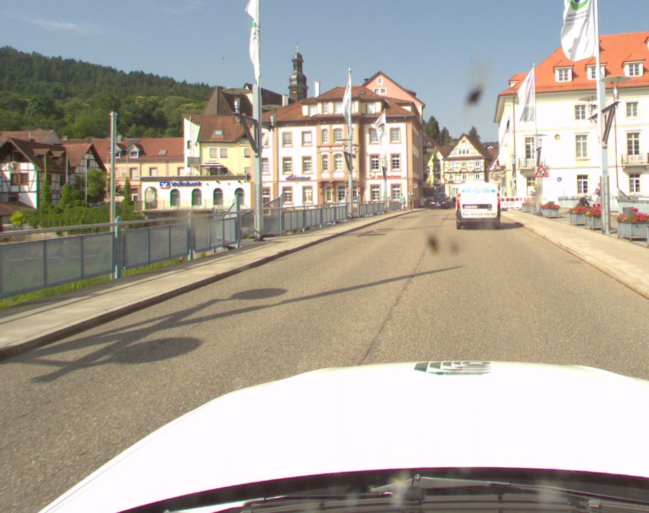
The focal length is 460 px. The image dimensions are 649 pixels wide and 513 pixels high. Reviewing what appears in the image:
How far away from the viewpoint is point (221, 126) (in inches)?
2926

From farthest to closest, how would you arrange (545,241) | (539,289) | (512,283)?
(545,241) > (512,283) > (539,289)

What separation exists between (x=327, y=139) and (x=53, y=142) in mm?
46903

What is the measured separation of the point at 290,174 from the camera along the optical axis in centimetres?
5650

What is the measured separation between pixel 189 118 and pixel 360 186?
115ft

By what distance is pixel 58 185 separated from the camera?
73472 mm

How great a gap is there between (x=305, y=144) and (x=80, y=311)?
5052 cm

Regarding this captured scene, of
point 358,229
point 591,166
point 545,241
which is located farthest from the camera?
point 591,166

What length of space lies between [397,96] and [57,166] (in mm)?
47163

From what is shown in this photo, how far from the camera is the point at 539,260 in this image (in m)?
9.21

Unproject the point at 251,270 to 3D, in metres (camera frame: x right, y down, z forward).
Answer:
(-1.34, 0.24, 10.19)

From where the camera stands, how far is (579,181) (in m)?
36.9

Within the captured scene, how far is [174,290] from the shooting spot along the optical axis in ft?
26.9

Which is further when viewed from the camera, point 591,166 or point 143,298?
point 591,166

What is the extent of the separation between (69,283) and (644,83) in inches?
1643

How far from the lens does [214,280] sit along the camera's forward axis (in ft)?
29.9

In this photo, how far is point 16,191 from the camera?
2762 inches

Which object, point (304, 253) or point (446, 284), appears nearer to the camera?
point (446, 284)

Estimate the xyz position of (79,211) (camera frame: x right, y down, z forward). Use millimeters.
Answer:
(-26940, -5713, 62310)

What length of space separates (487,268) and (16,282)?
286 inches

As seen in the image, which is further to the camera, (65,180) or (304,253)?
(65,180)

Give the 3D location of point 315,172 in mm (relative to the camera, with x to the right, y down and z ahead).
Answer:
(-696, -9660, 55490)

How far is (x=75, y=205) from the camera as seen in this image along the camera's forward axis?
62.6 m
